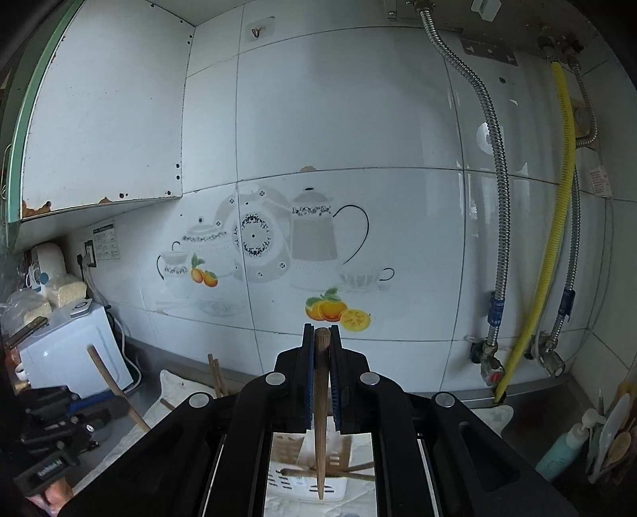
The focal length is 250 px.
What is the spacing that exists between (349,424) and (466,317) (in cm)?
33.0

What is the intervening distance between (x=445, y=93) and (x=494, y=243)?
22.4 centimetres

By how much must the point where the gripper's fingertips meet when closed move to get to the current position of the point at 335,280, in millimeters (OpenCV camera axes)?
(24, -22, 225)

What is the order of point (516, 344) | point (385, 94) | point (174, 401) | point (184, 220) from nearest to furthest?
point (385, 94) → point (516, 344) → point (184, 220) → point (174, 401)

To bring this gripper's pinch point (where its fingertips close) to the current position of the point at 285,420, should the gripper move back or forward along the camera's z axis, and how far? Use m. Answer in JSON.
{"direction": "back", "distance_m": 0.064}

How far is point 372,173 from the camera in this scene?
30.1 cm

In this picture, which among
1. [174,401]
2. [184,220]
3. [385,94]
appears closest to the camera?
[385,94]

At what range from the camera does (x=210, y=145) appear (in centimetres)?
34.6

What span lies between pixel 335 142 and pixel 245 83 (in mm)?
195

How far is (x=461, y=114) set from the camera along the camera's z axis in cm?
24.3

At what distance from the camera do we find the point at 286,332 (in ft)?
1.31

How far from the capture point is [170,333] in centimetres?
49.3

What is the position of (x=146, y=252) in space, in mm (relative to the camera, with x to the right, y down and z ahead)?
(-382, -41, 449)

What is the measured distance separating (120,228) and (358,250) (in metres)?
0.57

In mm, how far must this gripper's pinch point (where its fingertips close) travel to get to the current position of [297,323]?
268

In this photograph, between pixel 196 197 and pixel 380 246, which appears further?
pixel 196 197

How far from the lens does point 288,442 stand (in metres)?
0.29

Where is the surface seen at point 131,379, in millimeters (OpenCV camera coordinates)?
(-537, 315, 502)

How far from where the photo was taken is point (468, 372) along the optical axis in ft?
1.10

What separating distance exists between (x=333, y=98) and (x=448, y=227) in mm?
240

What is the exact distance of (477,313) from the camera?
0.31m

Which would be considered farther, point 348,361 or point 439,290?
point 439,290

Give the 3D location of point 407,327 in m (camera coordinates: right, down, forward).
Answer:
(0.135, 0.085, 0.344)

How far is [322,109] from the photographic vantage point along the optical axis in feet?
0.96

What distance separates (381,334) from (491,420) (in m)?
0.29

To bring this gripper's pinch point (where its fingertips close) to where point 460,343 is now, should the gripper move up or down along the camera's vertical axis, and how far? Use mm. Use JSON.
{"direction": "down", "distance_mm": 79}
